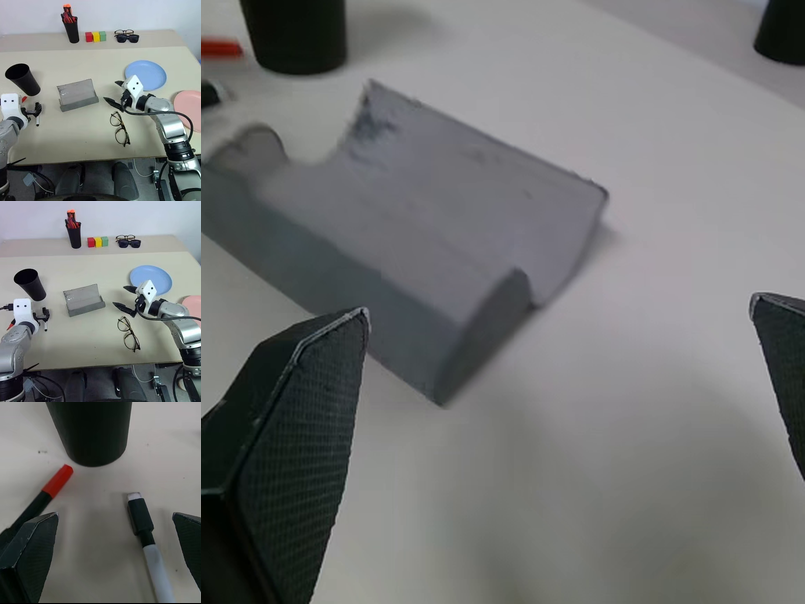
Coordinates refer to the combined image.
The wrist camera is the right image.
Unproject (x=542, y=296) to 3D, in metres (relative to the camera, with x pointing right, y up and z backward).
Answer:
(0.017, 0.003, -0.231)

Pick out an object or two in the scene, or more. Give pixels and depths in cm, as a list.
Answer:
- case (398, 257): 24.0 cm

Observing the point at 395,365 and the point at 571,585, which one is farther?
the point at 395,365

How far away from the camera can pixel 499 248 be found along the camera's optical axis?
0.820 ft

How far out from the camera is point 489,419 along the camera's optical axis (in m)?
0.187

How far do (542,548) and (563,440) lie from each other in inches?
1.45

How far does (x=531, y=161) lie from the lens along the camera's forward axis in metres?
0.262

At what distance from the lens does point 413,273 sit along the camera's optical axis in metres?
0.234

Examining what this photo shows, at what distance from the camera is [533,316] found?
0.223 meters

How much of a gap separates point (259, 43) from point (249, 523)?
36.3 centimetres

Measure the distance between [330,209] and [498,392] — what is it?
12.6 cm

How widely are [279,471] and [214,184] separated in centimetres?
19.3

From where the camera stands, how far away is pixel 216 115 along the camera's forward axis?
0.310 meters

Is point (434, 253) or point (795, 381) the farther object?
point (434, 253)

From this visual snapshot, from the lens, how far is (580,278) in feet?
0.792

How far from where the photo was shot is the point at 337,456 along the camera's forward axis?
85 millimetres

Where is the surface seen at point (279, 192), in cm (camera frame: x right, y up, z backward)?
(-10.7, 5.3, -26.2)

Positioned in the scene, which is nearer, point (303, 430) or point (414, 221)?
point (303, 430)
